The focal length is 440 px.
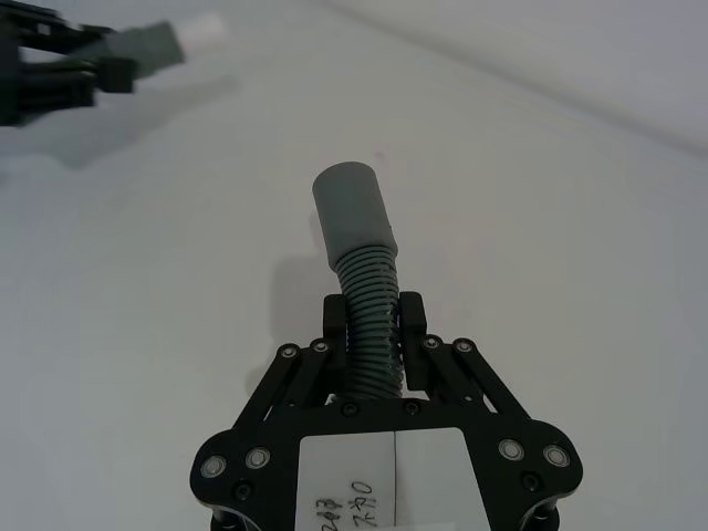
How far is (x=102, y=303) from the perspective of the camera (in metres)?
0.207

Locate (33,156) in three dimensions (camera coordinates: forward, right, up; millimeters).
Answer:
(243, -182, 62)

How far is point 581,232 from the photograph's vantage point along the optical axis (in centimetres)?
24.7

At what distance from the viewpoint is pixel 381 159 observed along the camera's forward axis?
261 mm

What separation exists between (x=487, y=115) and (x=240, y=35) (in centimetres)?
17.8

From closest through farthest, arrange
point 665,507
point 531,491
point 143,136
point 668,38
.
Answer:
point 531,491
point 665,507
point 143,136
point 668,38

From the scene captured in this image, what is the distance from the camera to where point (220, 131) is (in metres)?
0.260

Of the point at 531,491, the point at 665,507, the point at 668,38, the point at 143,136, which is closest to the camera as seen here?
the point at 531,491

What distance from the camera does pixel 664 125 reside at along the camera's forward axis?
0.291 meters

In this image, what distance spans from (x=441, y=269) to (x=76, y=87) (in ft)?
0.688

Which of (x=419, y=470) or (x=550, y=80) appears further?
(x=550, y=80)

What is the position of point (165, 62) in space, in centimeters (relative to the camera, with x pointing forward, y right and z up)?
(25.1, -11.1, 11.8)

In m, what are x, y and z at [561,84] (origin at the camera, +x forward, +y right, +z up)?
(0.303, 0.144, 0.127)

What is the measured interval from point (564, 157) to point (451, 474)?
0.232 m

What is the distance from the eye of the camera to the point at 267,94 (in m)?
0.276

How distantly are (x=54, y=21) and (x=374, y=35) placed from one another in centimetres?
19.5

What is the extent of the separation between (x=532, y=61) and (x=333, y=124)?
0.550 ft

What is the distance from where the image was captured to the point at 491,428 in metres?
0.113

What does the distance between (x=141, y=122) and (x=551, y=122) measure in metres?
0.259

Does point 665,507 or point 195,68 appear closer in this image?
point 665,507

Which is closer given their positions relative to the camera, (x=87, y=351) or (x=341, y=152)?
(x=87, y=351)

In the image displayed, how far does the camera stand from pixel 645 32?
1.032ft

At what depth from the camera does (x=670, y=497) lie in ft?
0.615
